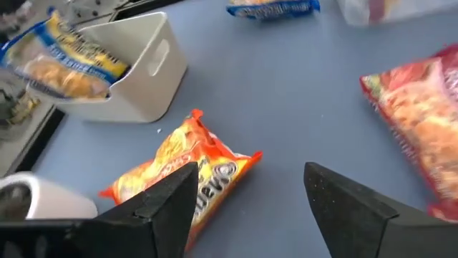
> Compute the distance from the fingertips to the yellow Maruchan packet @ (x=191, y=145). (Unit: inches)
About 5.0 inches.
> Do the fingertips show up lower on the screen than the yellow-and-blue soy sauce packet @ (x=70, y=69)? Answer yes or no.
Yes.
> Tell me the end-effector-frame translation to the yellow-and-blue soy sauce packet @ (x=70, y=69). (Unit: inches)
Left: 9.5 inches, then up: 1.0 inches, then forward: 9.6 inches.
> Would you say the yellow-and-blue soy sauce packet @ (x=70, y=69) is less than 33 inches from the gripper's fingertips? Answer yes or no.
Yes.
